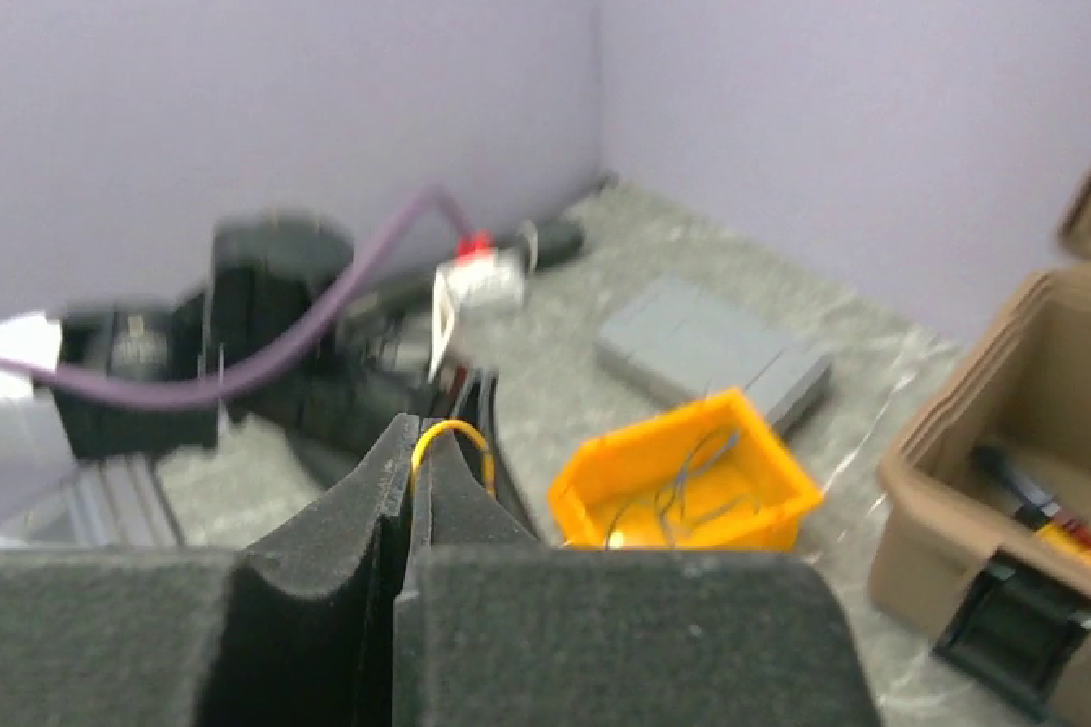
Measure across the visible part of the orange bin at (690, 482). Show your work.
Real size ≈ 17.9 cm
Edges: (567, 466), (802, 470)
Size in pixels = √((802 - 567)² + (470 - 466)²) = 235 px
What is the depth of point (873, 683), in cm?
49.0
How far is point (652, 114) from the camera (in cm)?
87.3
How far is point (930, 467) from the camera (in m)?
0.465
